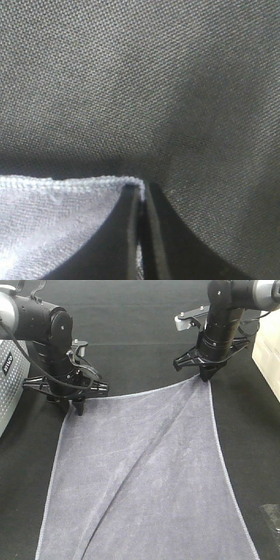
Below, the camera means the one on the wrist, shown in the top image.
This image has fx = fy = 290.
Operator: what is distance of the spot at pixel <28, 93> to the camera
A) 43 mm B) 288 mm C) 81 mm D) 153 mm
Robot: D) 153 mm
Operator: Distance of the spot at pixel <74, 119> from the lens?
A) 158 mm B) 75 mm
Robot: A) 158 mm
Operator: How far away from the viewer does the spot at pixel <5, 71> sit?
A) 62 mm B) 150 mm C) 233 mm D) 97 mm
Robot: B) 150 mm
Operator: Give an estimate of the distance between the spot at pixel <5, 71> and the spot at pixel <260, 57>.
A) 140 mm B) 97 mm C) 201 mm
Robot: A) 140 mm
